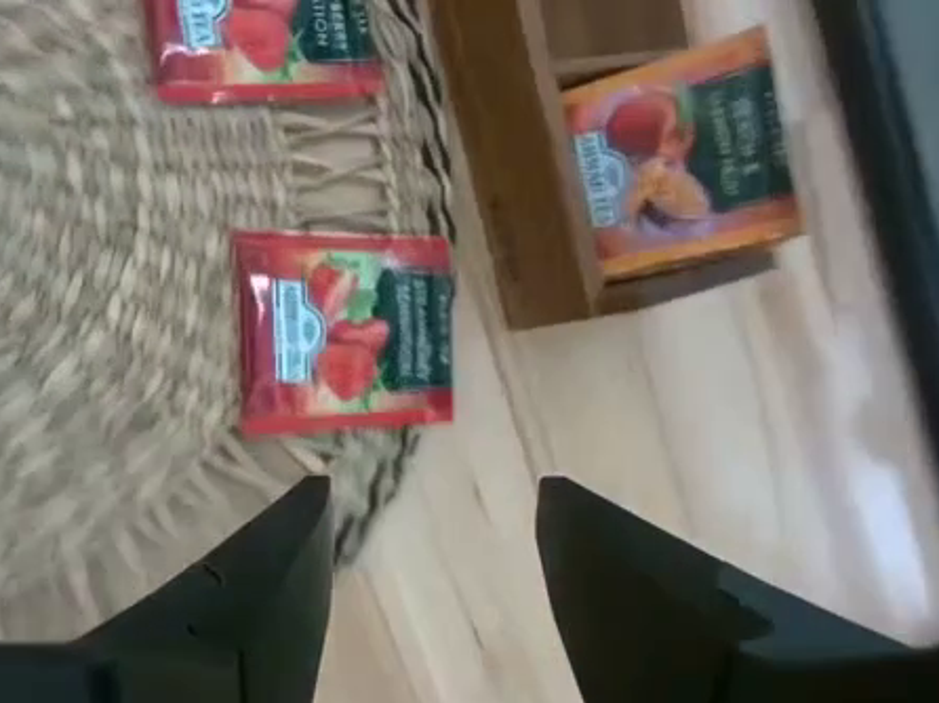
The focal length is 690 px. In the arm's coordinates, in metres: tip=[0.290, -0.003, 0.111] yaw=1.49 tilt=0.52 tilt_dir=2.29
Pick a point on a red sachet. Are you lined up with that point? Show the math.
Red sachet: at (342, 333)
Going straight down, the gripper lands at: (264, 441)
Error right in the picture ≈ 0.026 m
Error up in the picture ≈ 0.035 m
Picture right, in the arm's axes = (cos(yaw), sin(yaw)) = (cos(1.49), sin(1.49)) = (0.081, 0.997)
Picture up, in the arm's axes = (-sin(yaw), cos(yaw)) = (-0.997, 0.081)
Move = error right × picture right + error up × picture up = 0.026 × (0.081, 0.997) + 0.035 × (-0.997, 0.081) = (-0.033, 0.029) m
New position = tip + move = (0.290, -0.003) + (-0.033, 0.029) = (0.257, 0.026) m
Distance to move = √((-0.033)² + 0.029²) = 0.044 m
Lined up (within 0.02 m)? 0.044 ≥ 0.02, so no
